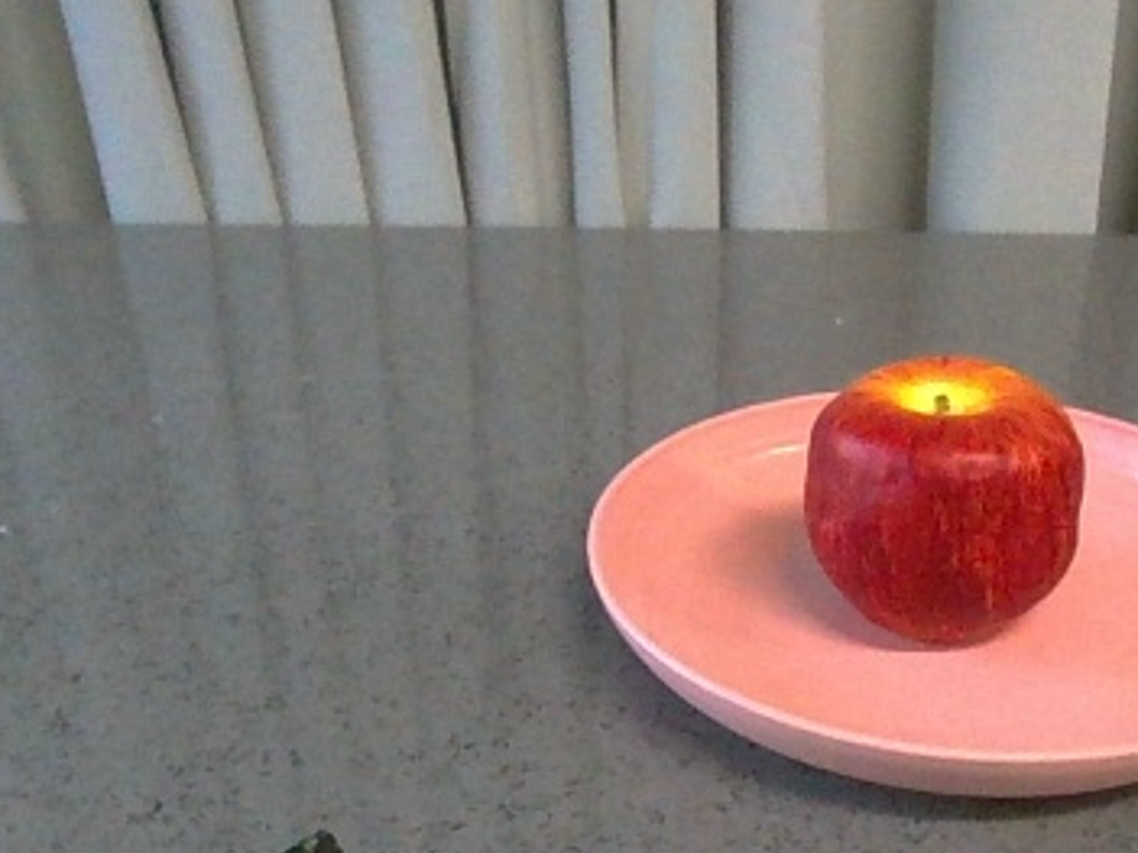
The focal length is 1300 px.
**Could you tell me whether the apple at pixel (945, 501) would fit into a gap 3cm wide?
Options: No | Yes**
No

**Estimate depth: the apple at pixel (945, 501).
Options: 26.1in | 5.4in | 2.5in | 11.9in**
11.9in

